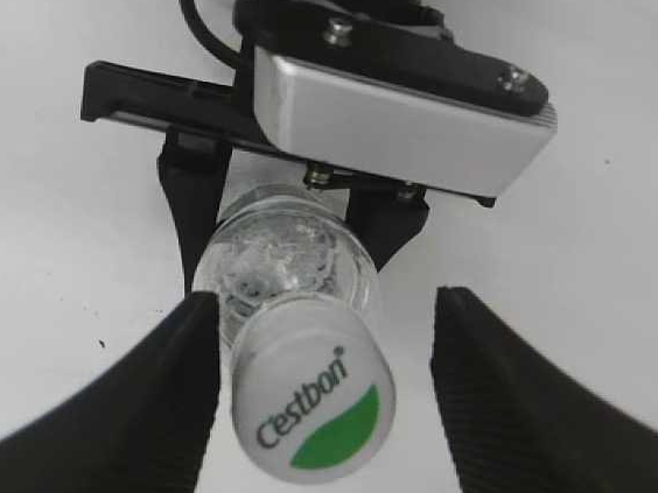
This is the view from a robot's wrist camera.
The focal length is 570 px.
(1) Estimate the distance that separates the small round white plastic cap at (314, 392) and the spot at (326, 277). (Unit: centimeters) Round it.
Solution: 7
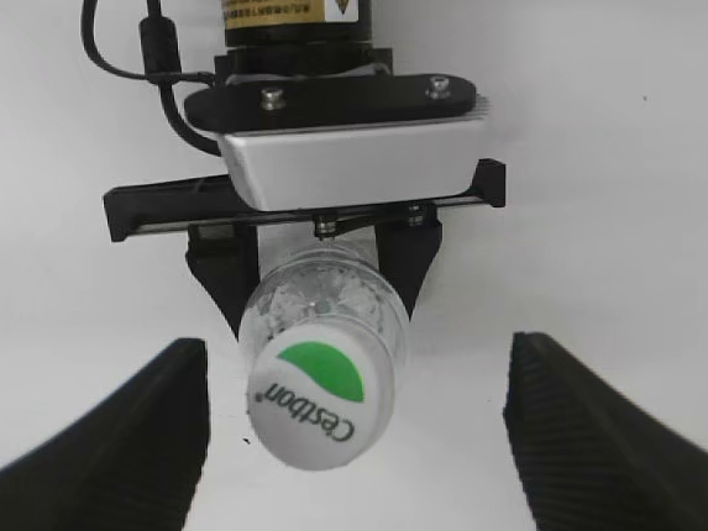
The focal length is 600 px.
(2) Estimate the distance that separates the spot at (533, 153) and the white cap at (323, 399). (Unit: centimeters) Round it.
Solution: 23
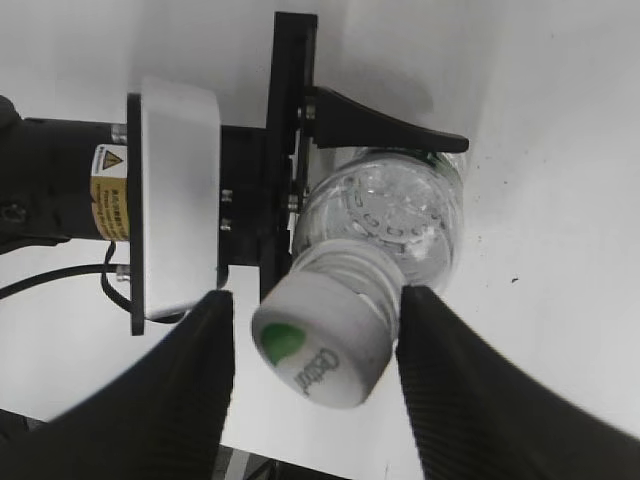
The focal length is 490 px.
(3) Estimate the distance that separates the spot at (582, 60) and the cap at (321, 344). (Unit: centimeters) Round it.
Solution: 21
